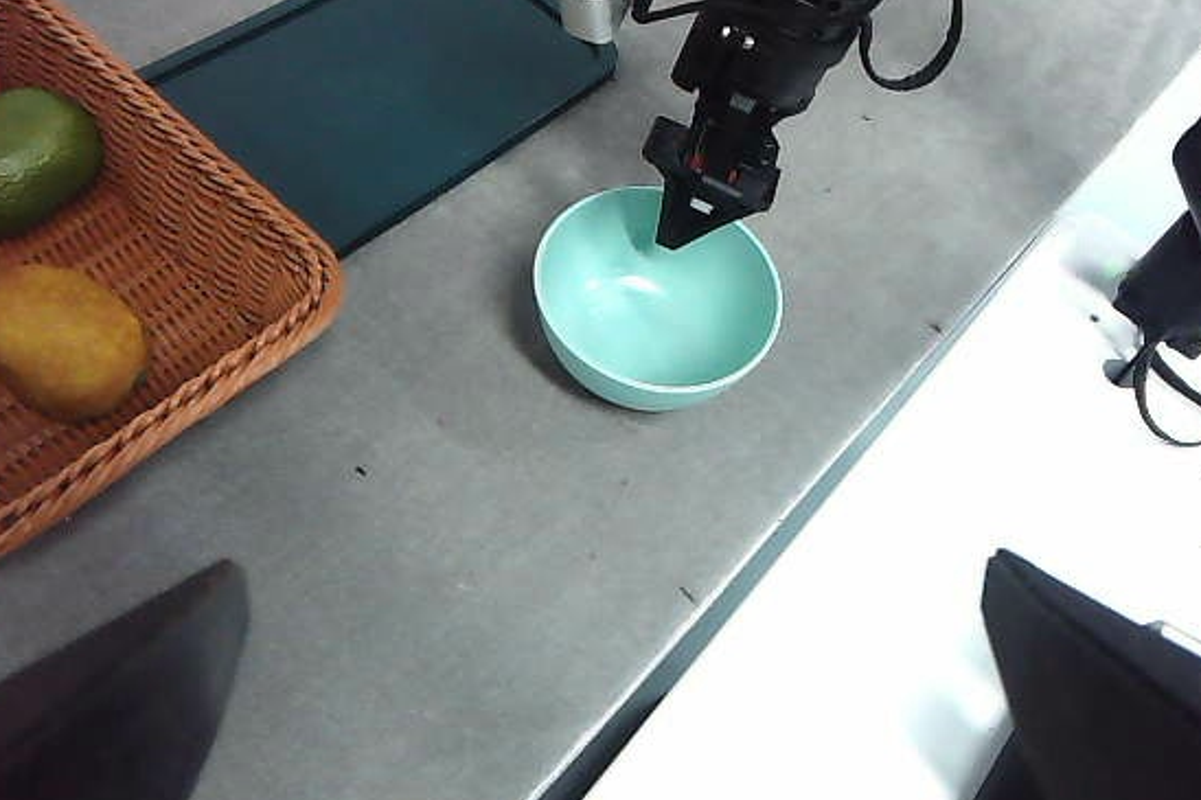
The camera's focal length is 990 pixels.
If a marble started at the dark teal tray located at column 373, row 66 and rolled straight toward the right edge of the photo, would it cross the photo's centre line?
yes
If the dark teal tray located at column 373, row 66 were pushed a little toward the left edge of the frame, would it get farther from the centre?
yes
